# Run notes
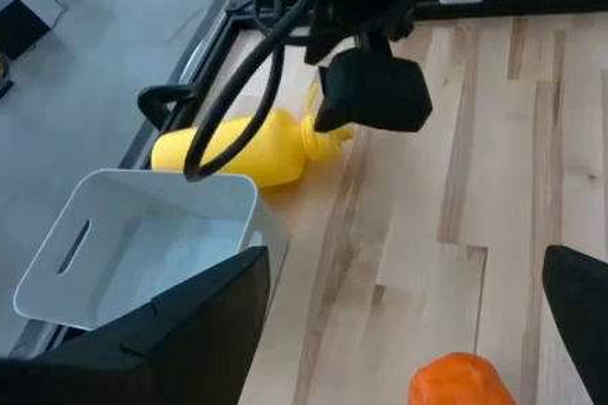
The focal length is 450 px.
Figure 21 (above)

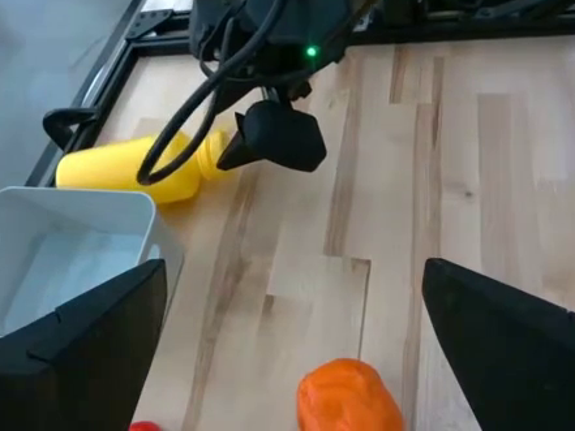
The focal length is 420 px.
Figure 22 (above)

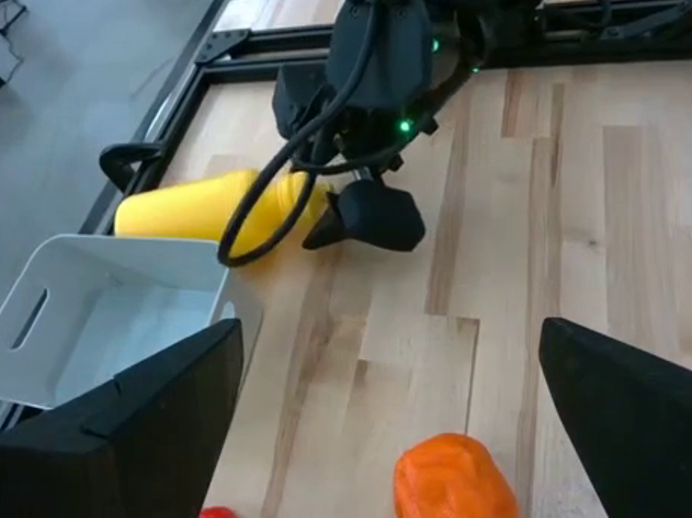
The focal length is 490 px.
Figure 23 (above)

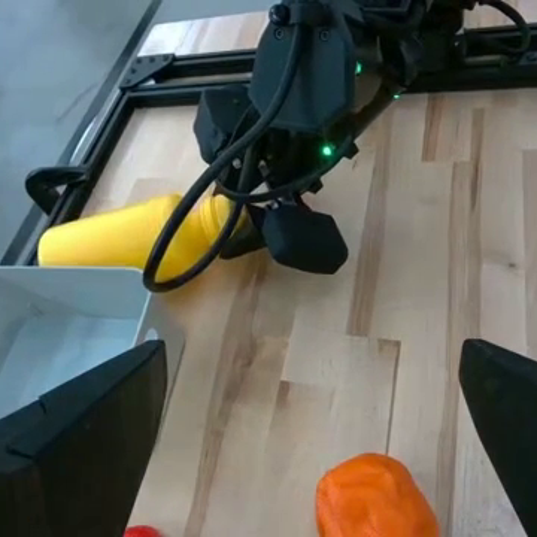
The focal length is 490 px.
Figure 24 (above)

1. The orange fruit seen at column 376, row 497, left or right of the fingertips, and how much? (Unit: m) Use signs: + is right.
0.046
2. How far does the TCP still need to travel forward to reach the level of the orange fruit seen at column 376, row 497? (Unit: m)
0.109
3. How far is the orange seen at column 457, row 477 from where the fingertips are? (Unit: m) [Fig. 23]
0.190
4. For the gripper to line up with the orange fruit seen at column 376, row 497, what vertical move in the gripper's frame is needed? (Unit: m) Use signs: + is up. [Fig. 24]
-0.149
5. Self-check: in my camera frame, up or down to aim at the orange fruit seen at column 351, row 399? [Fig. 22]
down
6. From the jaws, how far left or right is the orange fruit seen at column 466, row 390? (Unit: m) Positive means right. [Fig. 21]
0.047
